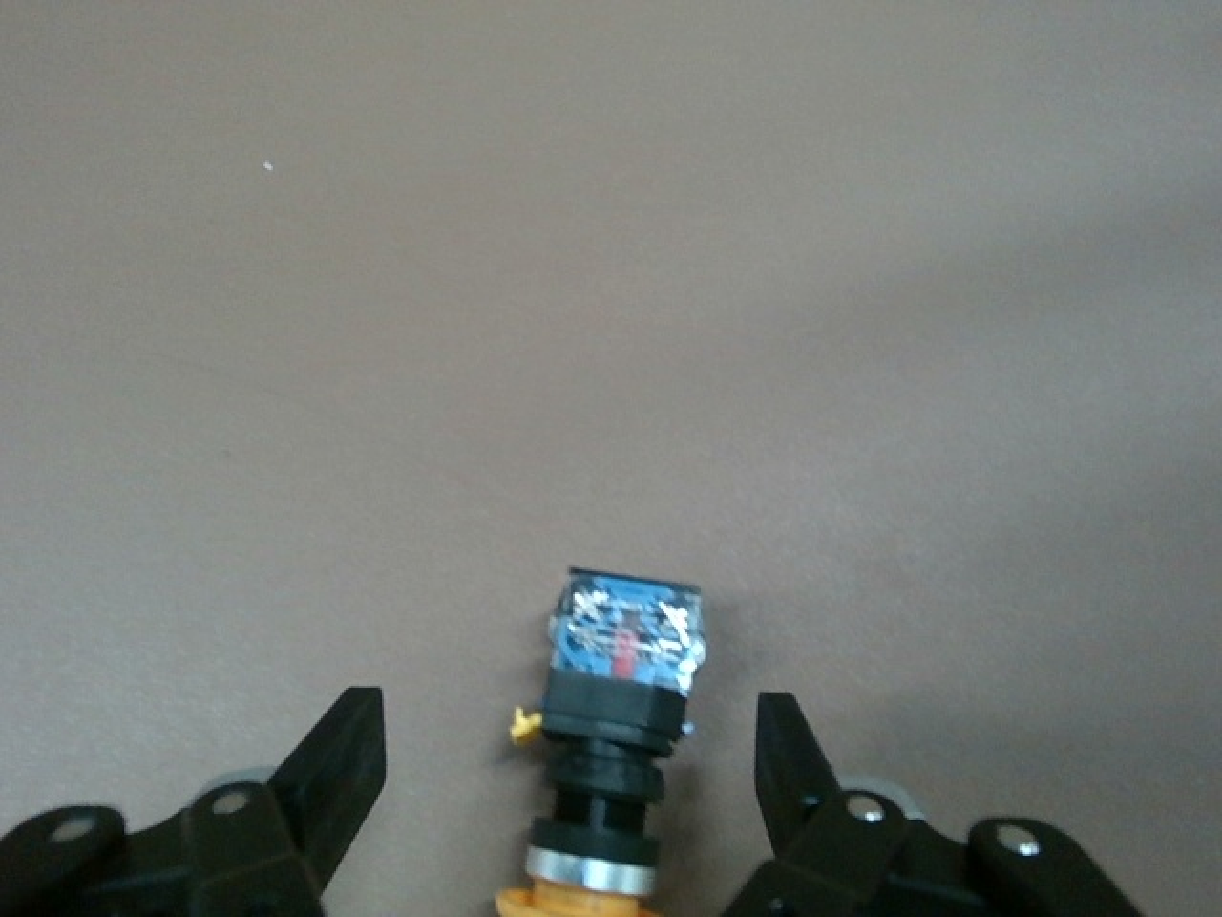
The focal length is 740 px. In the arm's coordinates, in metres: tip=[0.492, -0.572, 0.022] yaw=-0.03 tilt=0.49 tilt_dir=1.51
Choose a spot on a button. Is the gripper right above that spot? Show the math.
Button: at (568, 711)
Where the gripper would land: (570, 746)
Offset right in the image ≈ 0.000 m
Offset up in the image ≈ 0.007 m
Image right, in the arm's axes = (cos(yaw), sin(yaw)) = (cos(-0.03), sin(-0.03)) = (1.000, -0.030)
Image up, in the arm's axes = (-sin(yaw), cos(yaw)) = (0.030, 1.000)
Move = offset right · image right + offset up · image up = 0.000 · (1.000, -0.030) + 0.007 · (0.030, 1.000) = (0.000, 0.007) m
New position = tip + move = (0.492, -0.572) + (0.000, 0.007) = (0.492, -0.565) m
Length of the move = √(0.000² + 0.007²) = 0.007 m
Lined up (within 0.02 m)? 0.007 < 0.02, so yes
